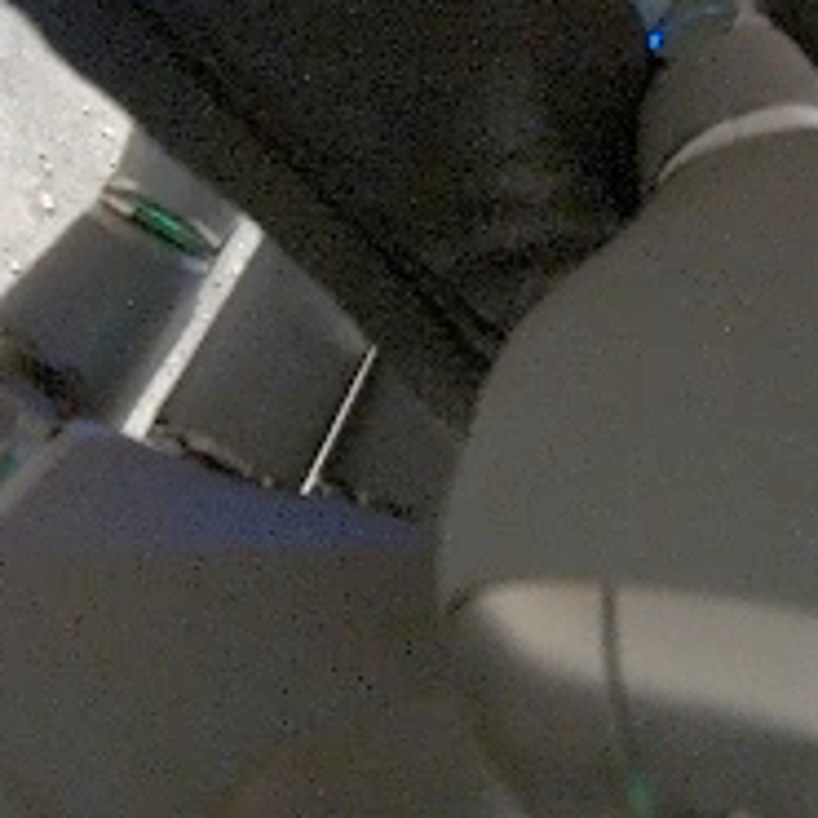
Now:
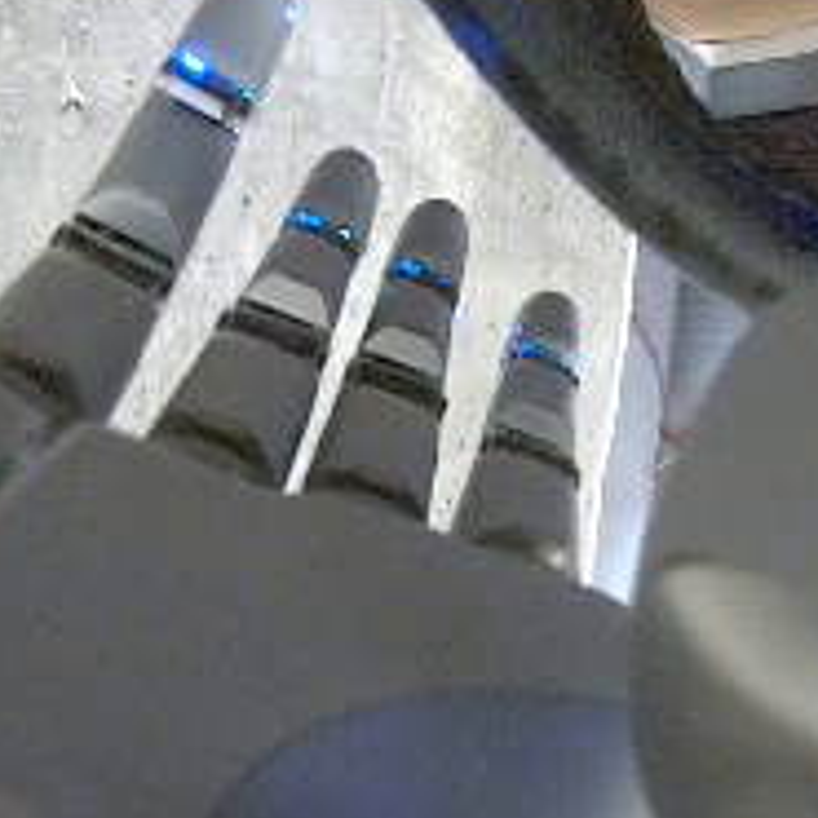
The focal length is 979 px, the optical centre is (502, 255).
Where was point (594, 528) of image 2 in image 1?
hidden
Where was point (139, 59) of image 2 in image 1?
out of view
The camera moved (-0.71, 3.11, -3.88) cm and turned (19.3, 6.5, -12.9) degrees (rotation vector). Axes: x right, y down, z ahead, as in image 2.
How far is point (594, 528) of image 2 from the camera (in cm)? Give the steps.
Match in image 1: hidden, so can't triangulate
Depth by eye ≈ 54.7 cm
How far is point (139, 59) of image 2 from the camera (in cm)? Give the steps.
Match in image 1: out of view, so can't triangulate
Depth by eye ≈ 38.8 cm
